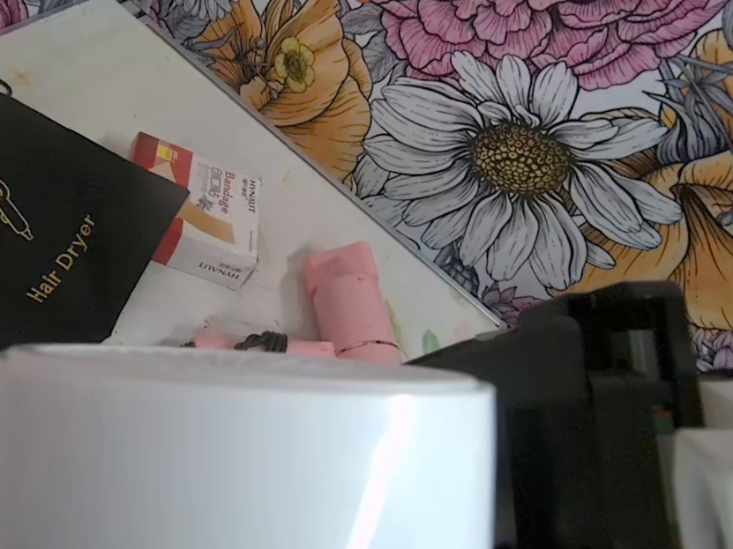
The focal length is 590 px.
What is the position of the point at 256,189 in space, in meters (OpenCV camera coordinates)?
(-0.115, -0.080, 0.593)

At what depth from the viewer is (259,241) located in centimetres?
62.0

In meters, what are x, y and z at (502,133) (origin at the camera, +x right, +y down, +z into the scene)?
(0.145, -0.152, 0.744)

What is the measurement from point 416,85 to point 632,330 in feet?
1.983

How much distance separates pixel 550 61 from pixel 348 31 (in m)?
0.224

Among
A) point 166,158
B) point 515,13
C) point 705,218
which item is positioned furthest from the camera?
point 705,218

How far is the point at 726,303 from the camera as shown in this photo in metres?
0.767

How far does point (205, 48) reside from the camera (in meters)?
0.802

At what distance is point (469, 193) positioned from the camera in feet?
2.604

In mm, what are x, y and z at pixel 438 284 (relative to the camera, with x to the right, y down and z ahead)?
(77, 11, 753)

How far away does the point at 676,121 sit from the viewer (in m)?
0.686

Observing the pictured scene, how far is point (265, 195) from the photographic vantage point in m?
0.666

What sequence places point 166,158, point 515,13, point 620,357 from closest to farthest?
point 620,357 → point 166,158 → point 515,13

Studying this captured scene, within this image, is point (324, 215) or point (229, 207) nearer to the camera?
point (229, 207)

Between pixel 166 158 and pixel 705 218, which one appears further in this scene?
pixel 705 218

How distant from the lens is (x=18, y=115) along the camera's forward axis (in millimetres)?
484

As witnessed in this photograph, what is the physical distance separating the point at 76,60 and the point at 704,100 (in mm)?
640

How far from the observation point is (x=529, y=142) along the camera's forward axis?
2.426 ft

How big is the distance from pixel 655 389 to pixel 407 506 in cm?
13.2

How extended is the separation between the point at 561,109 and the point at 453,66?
0.122 metres

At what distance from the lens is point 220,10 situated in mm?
768

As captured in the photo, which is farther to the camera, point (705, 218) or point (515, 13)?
point (705, 218)

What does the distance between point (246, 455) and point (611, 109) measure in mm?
715
